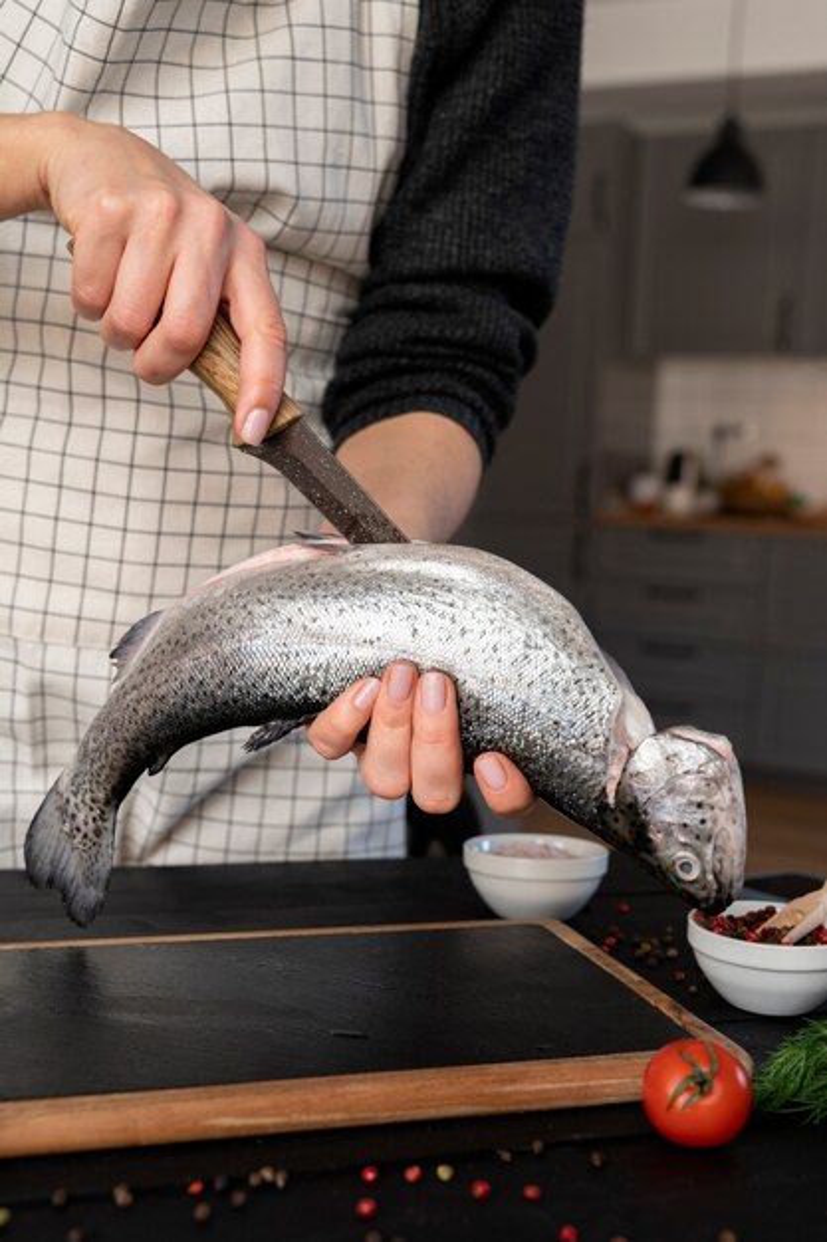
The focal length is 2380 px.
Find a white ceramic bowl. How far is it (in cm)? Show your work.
Location: (534, 873)
Endpoints: (469, 869), (601, 875)
Size in the image = sqrt((601 - 469)^2 + (875 - 869)^2) = 132 px
Real size ≈ 8.6 cm
Distance from the camera = focal length * real size / size in the image = 2380 * 8.6 / 132 = 155.1 cm
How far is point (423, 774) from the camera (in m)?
1.291
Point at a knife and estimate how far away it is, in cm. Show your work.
Location: (296, 449)
Endpoints: (205, 346), (381, 542)
Size in the image = sqrt((381 - 205)^2 + (542 - 346)^2) = 263 px
Real size ≈ 14.3 cm
Distance from the camera = focal length * real size / size in the image = 2380 * 14.3 / 263 = 129.4 cm
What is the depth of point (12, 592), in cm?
164.2
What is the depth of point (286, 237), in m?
1.661
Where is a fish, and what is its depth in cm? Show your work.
Location: (352, 637)
Endpoints: (114, 679), (732, 750)
Size in the image = sqrt((732 - 114)^2 + (750 - 679)^2) = 622 px
Real size ≈ 33.4 cm
Distance from the camera = focal length * real size / size in the image = 2380 * 33.4 / 622 = 127.8 cm
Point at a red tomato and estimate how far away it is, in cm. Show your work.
Location: (697, 1094)
Endpoints: (651, 1060), (742, 1127)
Size in the image = sqrt((742 - 651)^2 + (1127 - 1060)^2) = 113 px
Real size ≈ 5.7 cm
Distance from the camera = focal length * real size / size in the image = 2380 * 5.7 / 113 = 120.1 cm
